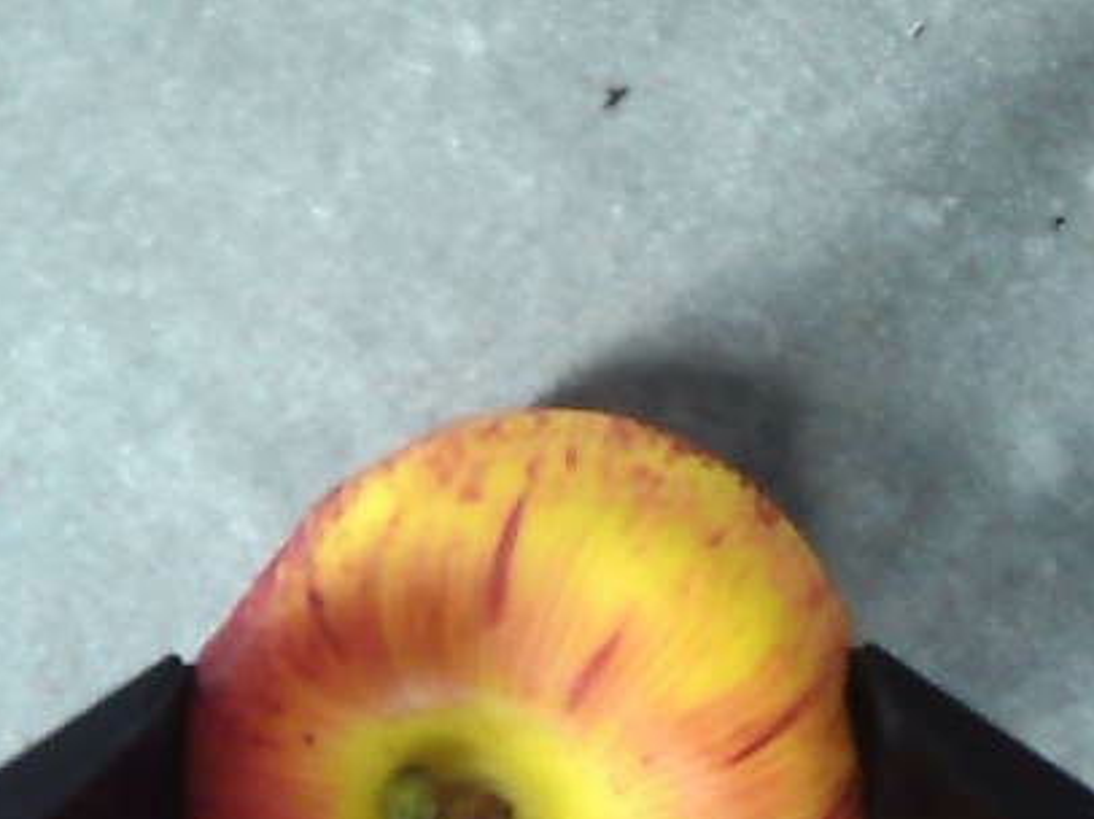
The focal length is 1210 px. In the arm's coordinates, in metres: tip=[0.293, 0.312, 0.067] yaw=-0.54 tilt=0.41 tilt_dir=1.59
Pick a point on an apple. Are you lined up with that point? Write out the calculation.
Apple: pixel (524, 790)
Where the gripper would land: (526, 694)
Error right in the picture ≈ 0.004 m
Error up in the picture ≈ -0.002 m
Picture right, in the arm's axes = (cos(yaw), sin(yaw)) = (cos(-0.54), sin(-0.54)) = (0.858, -0.514)
Picture up, in the arm's axes = (-sin(yaw), cos(yaw)) = (0.514, 0.858)
Move = error right · picture right + error up · picture up = 0.004 · (0.858, -0.514) + (-0.002) · (0.514, 0.858) = (0.002, -0.004) m
New position = tip + move = (0.293, 0.312) + (0.002, -0.004) = (0.295, 0.308) m
Distance to move = √(0.002² + (-0.004)²) = 0.004 m
Lined up (within 0.02 m)? 0.004 < 0.02, so yes
